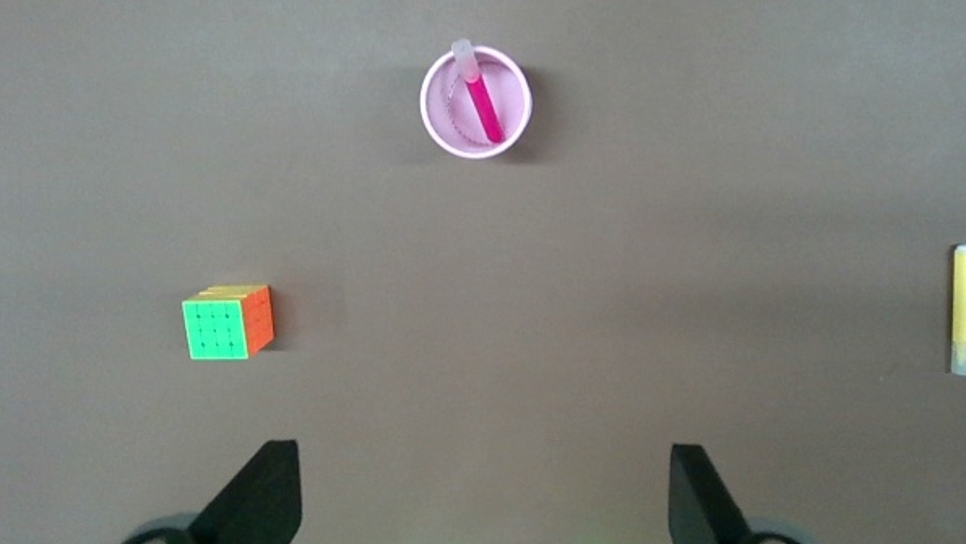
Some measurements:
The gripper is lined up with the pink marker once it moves 2 in left and 7 in up.
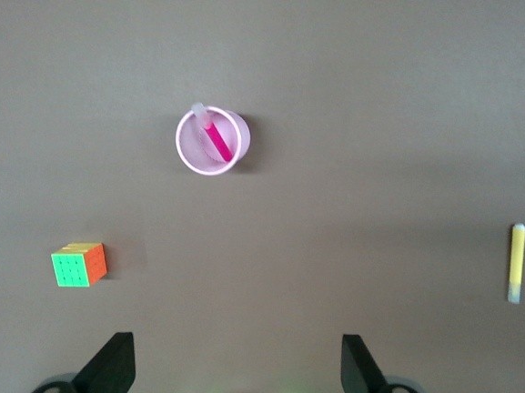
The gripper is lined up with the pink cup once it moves 3 in left and 5 in up.
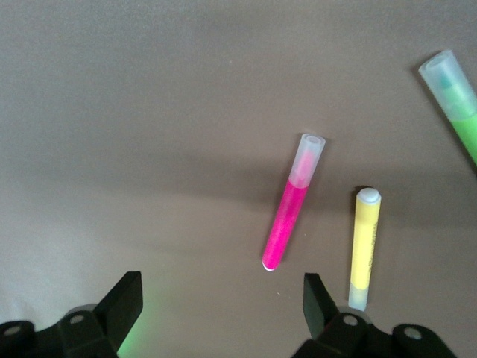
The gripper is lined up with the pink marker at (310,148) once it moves 2 in right and 3 in up.
